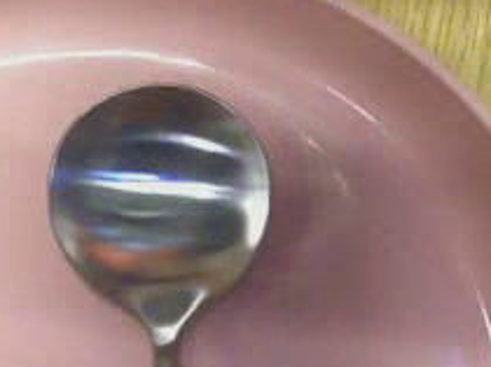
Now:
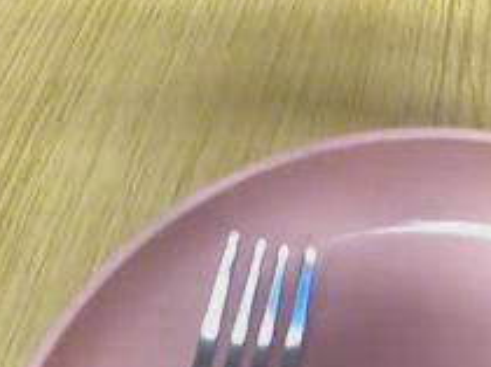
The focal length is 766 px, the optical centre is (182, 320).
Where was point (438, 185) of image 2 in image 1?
[89, 8]
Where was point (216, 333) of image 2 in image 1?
out of view
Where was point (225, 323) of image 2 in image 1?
out of view
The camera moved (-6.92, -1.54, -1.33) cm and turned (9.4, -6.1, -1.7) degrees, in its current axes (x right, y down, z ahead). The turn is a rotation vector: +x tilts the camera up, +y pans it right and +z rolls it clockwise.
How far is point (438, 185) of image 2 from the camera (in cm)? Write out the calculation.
Same point in image 1: (89, 8)
Lens distortion: too large to triangulate
Depth by eye ~ 18.7 cm
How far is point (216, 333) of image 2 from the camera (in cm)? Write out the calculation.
Same point in image 1: out of view, so can't triangulate
Depth by eye ~ 18.7 cm
